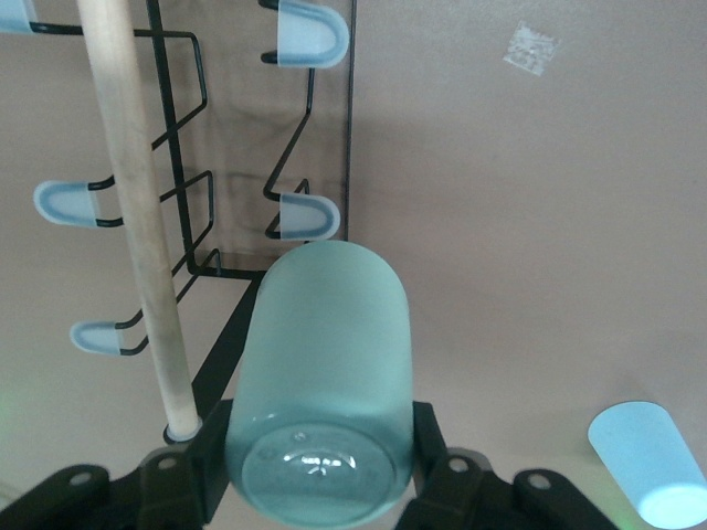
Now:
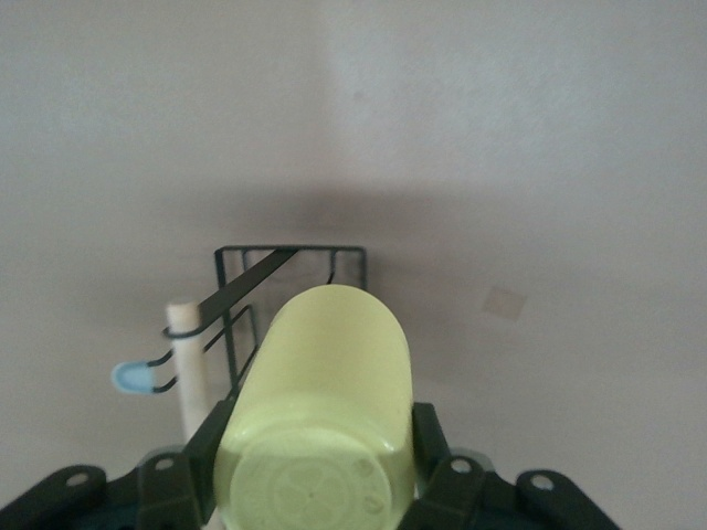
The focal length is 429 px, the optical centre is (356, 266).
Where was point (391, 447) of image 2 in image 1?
moved
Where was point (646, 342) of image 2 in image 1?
[688, 109]
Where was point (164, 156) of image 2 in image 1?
out of view
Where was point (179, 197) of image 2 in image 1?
out of view
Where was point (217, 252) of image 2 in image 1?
out of view
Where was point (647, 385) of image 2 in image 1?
[674, 167]
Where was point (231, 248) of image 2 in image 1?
out of view
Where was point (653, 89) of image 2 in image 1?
out of view
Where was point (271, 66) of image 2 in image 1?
out of view
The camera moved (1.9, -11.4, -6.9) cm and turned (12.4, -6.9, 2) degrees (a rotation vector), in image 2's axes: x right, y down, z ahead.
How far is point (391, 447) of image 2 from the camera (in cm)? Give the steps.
Match in image 1: it moved, so can't triangulate
Depth: about 12.1 cm
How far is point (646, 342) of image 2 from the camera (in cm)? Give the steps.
Match in image 1: (688, 109)
Lens distortion: small
Corrected for the turn = (688, 109) rotated by (-12.4, 6.9, -2) degrees = (751, 185)
Disparity in y = 185 - 342 = -157 px
Pixels from centre = 185 - 266 = -81 px
Depth = (focal length * move down - pixels from centre * move ahead) / disparity = (429 * (-11.4) - (-81) * (-6.9)) / (-157) = (-4890.6 - 558.9) / (-157) = -5449.5 / (-157) = 34.7 cm
